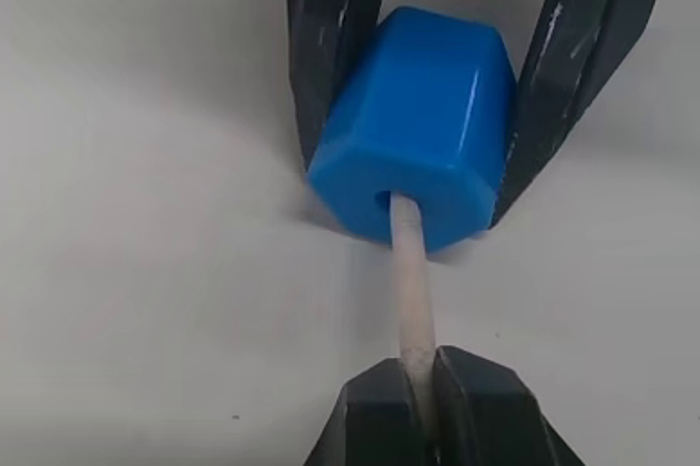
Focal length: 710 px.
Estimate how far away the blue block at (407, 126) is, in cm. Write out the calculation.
Actual size ≈ 2.9 cm
Opposite edges: (333, 106), (504, 152)
Size in the image = √((504 − 333)² + (152 − 106)²) = 177 px
Depth = focal length × actual size ÷ size in the image = 710 × 2.9 ÷ 177 = 11.6 cm
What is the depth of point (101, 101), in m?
0.136
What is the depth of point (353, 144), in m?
0.108
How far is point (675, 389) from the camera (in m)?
0.124
